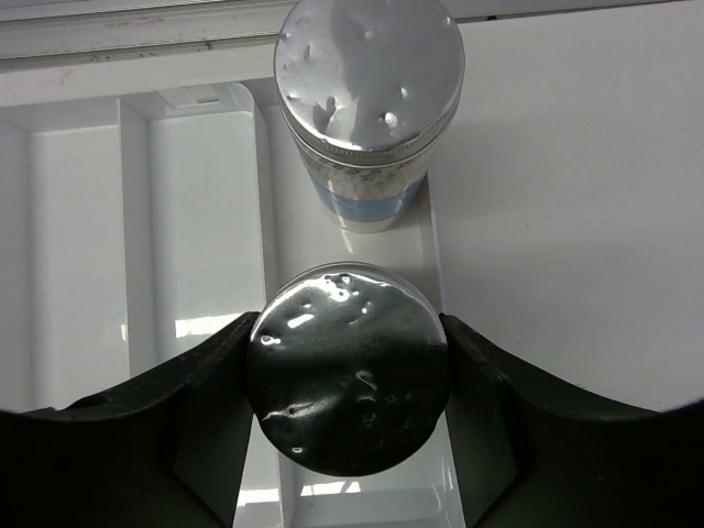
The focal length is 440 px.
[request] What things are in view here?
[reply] In view are two containers with shiny round tops, a white tray with compartments, a white surface and a pair of black gripper fingers.
[request] Need to know the nearer one: the dark shiny-capped bottle at pixel (330, 407) or the spot at (57, 299).
[reply] dark shiny-capped bottle at pixel (330, 407)
[request] Range to the spot at (352, 421)? Use cm. Number only.
[reply] 11.3
[request] Camera distance of the white divided tray at pixel (187, 220)? Use cm. Number only.
[reply] 27.3
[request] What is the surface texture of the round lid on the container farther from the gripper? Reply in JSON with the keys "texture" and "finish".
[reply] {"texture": "dented", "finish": "shiny"}
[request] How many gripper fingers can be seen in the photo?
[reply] Two gripper fingers can be seen.
